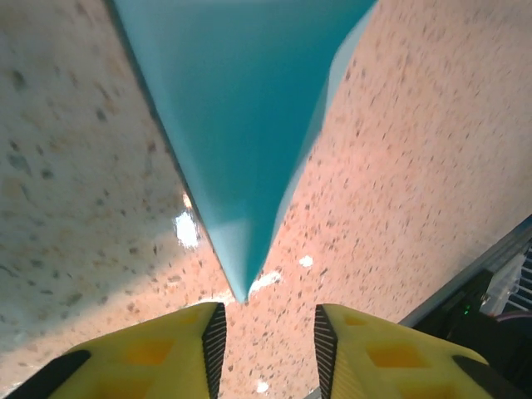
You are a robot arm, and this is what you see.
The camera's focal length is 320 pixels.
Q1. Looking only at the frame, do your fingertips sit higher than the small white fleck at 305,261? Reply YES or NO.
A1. NO.

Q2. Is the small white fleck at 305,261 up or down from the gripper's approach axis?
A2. Down.

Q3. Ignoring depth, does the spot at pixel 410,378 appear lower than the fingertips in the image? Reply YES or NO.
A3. YES.

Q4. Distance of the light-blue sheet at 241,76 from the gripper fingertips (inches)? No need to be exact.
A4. About 3 inches.

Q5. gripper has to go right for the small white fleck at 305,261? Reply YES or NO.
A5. YES.

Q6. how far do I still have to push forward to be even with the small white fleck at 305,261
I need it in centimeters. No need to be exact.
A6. About 6 centimeters.

